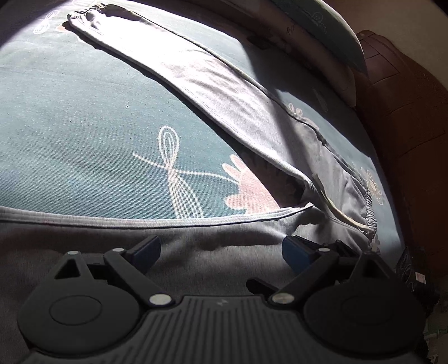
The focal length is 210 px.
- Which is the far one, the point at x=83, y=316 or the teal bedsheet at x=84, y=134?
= teal bedsheet at x=84, y=134
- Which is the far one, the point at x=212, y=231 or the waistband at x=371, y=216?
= waistband at x=371, y=216
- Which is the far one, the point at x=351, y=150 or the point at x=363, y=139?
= point at x=363, y=139
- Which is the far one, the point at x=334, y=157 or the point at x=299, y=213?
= point at x=334, y=157
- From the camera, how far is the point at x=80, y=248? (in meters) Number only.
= 0.145
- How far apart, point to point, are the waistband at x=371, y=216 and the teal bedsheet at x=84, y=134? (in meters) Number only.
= 0.606
